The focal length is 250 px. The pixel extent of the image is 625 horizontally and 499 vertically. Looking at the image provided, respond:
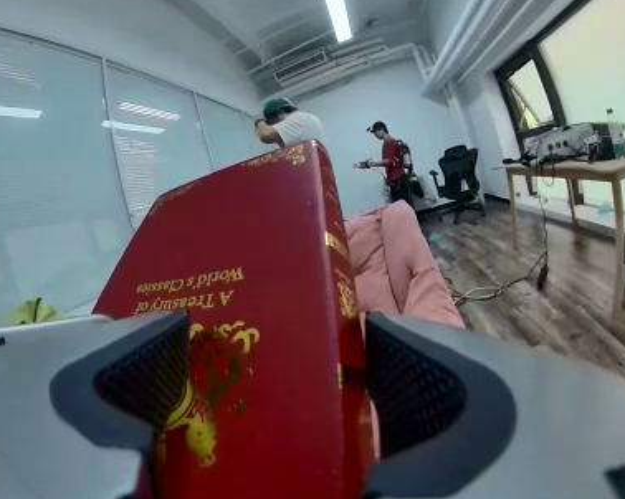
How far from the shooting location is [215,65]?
249.6 cm

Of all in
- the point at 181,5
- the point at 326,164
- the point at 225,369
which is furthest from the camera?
the point at 181,5

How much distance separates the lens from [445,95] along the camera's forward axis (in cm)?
324.8

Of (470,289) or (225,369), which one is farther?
(470,289)

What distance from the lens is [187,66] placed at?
6.495 ft

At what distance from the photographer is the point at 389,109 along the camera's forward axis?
356.7 cm

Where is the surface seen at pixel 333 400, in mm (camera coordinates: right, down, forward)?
(7, 47, 75)

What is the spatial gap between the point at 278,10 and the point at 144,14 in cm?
172.0

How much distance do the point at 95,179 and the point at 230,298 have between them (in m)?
1.653

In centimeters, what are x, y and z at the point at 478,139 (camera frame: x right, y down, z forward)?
(247.8, -147.0, 313.9)

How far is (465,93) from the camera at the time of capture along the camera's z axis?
2.937 m

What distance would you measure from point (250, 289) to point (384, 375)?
0.059m

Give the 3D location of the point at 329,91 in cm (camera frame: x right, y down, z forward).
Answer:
(37.0, -266.9, 374.5)

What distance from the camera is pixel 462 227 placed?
3.024 metres

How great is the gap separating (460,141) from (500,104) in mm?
918

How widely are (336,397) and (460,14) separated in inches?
135.59

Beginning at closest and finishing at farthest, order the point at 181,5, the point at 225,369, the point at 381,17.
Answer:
the point at 225,369
the point at 181,5
the point at 381,17

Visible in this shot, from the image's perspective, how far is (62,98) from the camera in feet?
2.786

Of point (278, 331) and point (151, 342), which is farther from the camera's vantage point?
point (278, 331)

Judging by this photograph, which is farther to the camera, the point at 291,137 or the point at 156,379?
the point at 291,137

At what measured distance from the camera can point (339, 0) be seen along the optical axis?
5.734ft

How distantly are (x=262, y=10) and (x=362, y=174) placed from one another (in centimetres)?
283.2

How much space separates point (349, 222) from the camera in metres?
1.028
